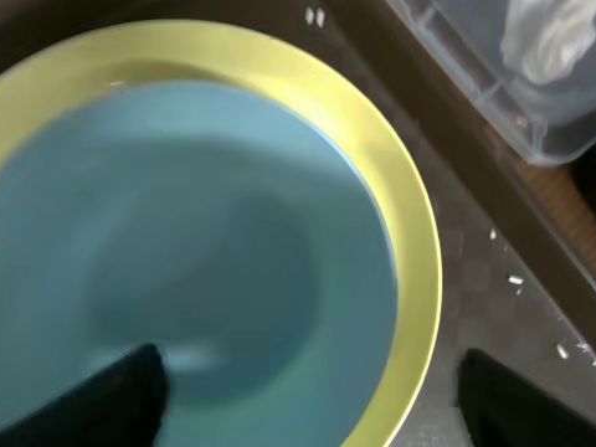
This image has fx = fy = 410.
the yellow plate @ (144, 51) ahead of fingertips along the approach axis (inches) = 4
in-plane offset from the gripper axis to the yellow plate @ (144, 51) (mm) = 62 left; 64 up
